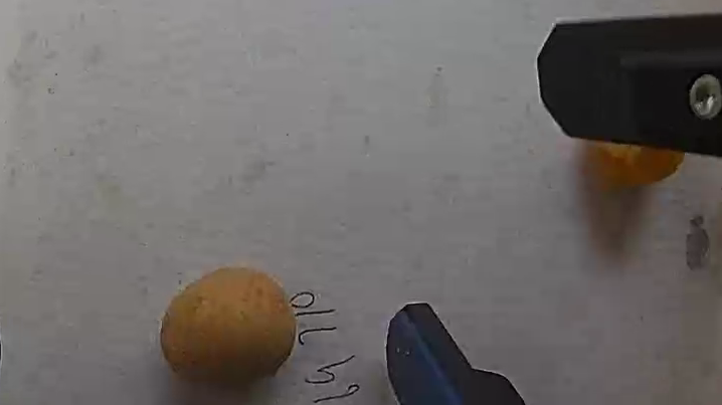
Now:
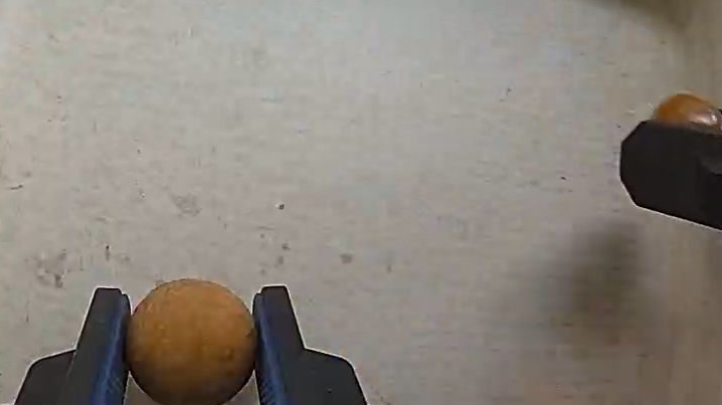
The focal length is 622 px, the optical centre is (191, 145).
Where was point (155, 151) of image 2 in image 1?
out of view
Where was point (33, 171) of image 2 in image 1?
out of view
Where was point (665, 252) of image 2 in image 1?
out of view
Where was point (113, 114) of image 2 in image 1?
out of view
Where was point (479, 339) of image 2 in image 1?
[516, 11]
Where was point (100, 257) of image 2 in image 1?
out of view
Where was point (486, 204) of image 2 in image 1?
out of view
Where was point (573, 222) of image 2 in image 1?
out of view
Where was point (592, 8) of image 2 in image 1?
out of view
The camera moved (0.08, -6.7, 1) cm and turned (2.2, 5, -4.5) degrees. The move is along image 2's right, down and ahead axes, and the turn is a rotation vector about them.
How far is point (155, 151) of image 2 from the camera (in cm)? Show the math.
Match in image 1: out of view, so can't triangulate
Depth ≈ 13.9 cm
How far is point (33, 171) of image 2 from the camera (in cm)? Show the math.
Match in image 1: out of view, so can't triangulate
Depth ≈ 13.9 cm
